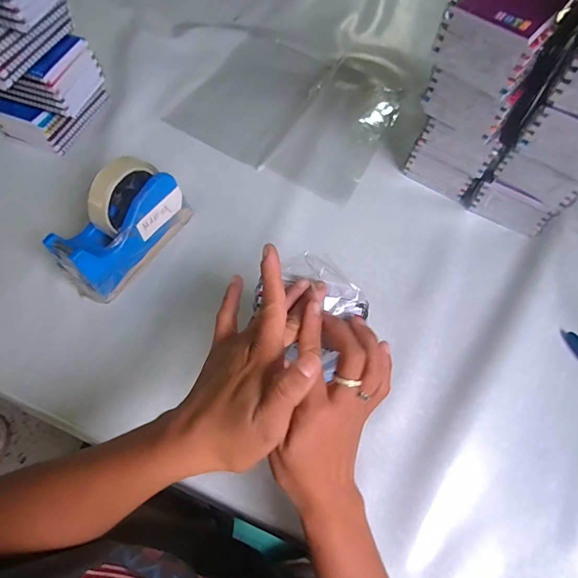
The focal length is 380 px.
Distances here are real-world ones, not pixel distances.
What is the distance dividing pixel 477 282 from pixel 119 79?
2.025 feet

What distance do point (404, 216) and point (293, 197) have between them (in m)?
0.15

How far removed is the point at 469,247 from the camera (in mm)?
494

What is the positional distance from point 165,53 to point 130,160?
1.155 feet

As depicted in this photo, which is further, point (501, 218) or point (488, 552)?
point (501, 218)

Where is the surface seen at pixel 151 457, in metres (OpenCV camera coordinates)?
(-0.089, 0.110, 0.251)

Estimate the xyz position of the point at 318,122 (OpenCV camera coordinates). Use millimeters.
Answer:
(46, -263, 606)

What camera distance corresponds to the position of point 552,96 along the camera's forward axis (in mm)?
365

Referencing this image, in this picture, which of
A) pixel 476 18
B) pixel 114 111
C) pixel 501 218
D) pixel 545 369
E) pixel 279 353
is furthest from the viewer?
pixel 114 111

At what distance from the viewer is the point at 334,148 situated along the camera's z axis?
57.8 centimetres

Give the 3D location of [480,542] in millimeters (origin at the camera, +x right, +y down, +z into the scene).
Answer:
(176, 232, 353)

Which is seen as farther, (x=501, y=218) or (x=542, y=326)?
(x=501, y=218)

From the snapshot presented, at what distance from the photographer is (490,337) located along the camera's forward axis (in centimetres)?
43.5

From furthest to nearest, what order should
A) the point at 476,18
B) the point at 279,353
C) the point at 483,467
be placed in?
the point at 483,467 > the point at 476,18 > the point at 279,353

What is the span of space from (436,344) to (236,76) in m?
0.53

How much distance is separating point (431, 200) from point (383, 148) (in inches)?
4.51

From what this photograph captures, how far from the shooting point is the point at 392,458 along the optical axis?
1.257 feet

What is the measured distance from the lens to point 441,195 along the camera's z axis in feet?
1.75

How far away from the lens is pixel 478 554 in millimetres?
348

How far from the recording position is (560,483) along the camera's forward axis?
37.7 cm

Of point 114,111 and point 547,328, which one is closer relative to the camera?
point 547,328

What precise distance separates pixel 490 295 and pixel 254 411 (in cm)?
35.5

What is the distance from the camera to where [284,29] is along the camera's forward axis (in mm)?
704
